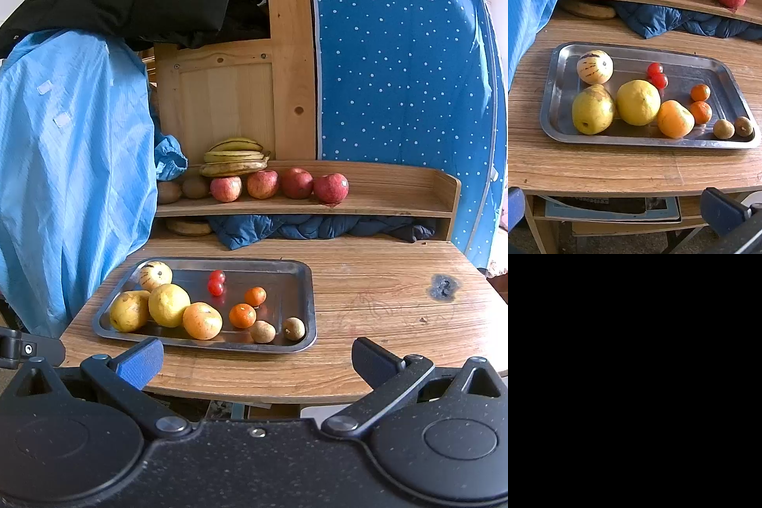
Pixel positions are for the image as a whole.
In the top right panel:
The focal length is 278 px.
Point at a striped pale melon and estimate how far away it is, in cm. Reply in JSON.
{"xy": [594, 66], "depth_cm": 36.6}
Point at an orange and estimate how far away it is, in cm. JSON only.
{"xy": [675, 118], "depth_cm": 32.8}
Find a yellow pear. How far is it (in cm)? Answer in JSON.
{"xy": [593, 109], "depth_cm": 30.3}
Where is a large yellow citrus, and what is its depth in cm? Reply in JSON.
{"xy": [638, 102], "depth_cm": 32.0}
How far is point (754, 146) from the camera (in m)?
0.344
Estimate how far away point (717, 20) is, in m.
0.540
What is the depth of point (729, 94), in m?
0.426
